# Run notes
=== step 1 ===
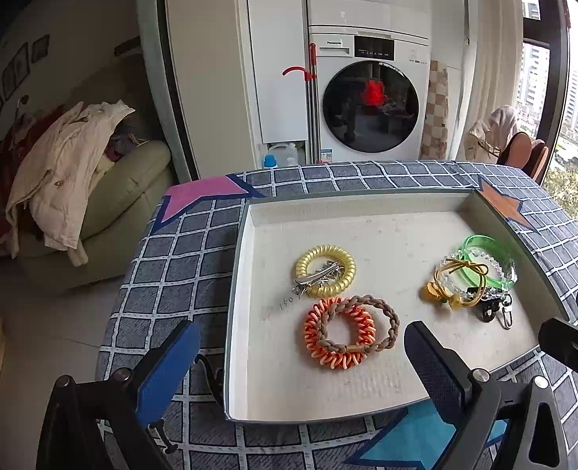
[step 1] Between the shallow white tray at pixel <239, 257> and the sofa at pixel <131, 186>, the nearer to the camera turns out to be the shallow white tray.
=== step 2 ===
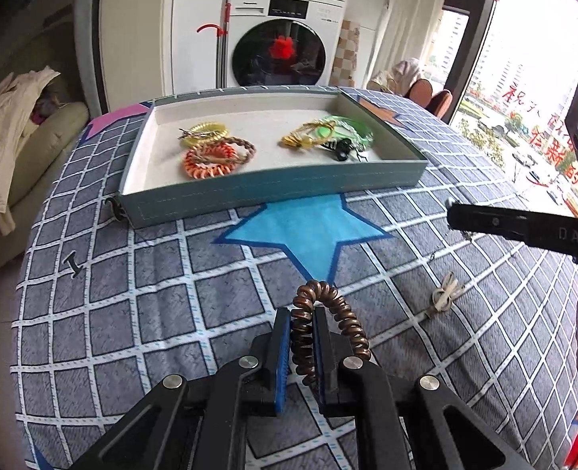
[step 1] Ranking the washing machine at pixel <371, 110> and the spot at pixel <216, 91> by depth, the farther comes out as the washing machine at pixel <371, 110>.
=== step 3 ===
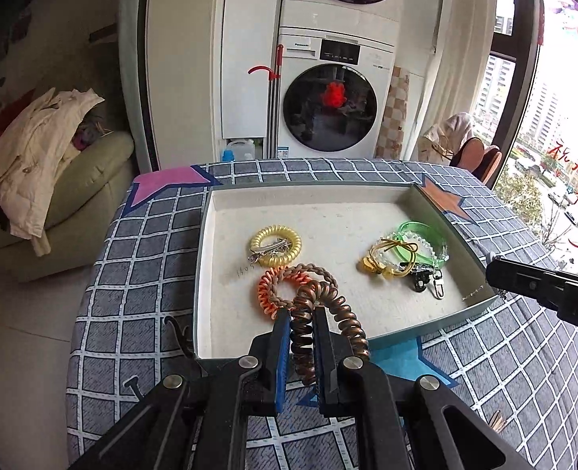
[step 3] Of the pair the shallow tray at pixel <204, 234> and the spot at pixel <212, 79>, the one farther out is the spot at pixel <212, 79>.
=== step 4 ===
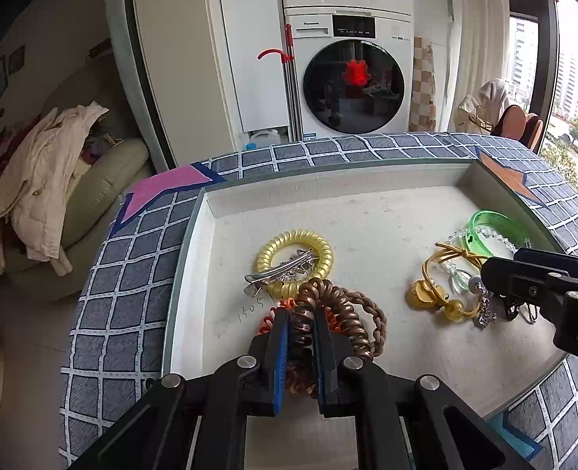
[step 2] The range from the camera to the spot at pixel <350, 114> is 33.7 cm.
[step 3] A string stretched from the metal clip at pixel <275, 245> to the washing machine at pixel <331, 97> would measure 111.2 cm.
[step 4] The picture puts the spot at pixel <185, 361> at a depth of 11.4 cm.
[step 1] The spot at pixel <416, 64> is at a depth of 86.7 cm.
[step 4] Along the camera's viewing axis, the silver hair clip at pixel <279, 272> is 15.7 cm out.
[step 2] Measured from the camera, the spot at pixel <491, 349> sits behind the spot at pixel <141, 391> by 3.0 cm.
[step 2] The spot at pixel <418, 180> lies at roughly 24.4 cm from the camera.
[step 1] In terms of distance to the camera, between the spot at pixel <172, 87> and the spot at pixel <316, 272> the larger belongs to the spot at pixel <172, 87>.
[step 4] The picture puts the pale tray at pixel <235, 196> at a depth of 21.5 cm.
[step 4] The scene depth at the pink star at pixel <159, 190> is 29.6 cm.
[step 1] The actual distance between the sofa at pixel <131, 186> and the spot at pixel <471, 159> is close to 131.7 cm.
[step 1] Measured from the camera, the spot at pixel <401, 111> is 103.5 cm away.
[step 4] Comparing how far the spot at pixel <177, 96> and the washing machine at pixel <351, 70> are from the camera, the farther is the washing machine at pixel <351, 70>.
